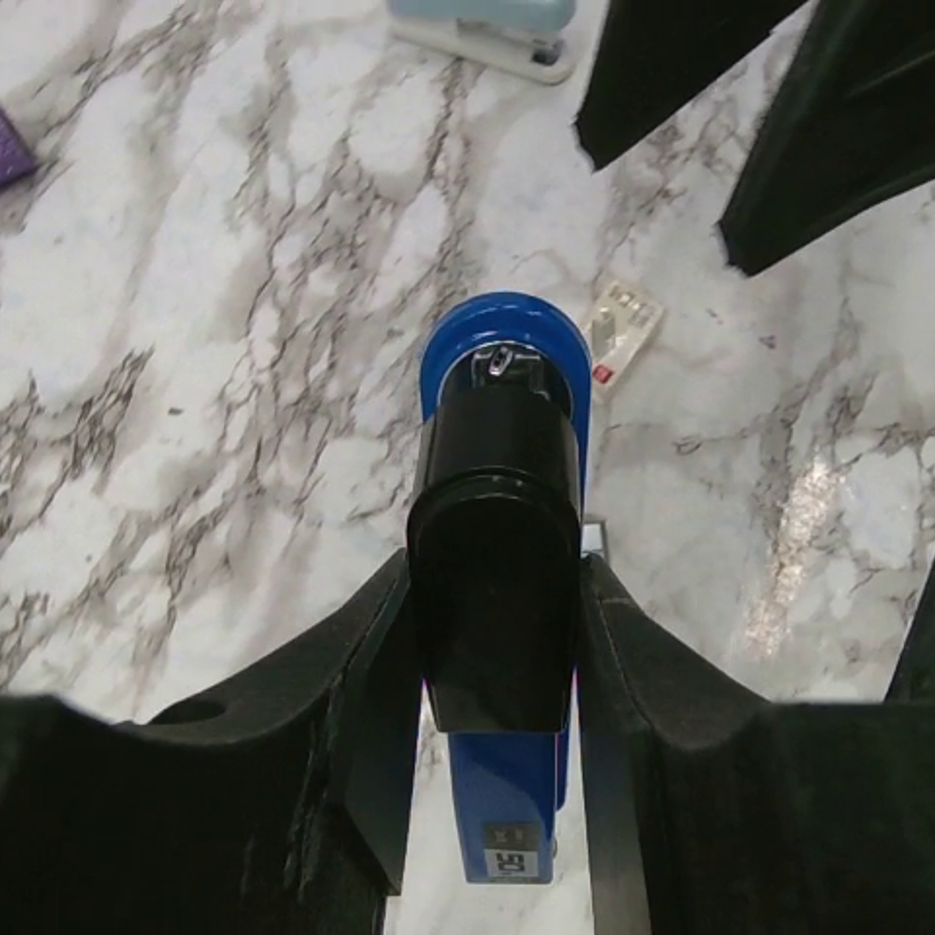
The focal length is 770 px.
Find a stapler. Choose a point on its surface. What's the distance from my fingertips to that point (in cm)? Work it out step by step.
Where the fingertips would meet: pixel (502, 573), depth: about 14.9 cm
Stapler: pixel (501, 34), depth: about 41.7 cm
Ahead = object depth - fingertip depth = 41.7 - 14.9 = 26.8 cm
Right of the fingertips: about -1.2 cm
Down from the fingertips: about -26.3 cm
Distance = sqrt(ahead^2 + right^2 + down^2) = sqrt(26.8^2 + (-1.2)^2 + (-26.3)^2) = 37.6 cm
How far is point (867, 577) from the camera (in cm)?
34.5
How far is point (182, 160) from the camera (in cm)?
39.8
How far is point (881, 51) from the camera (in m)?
0.13
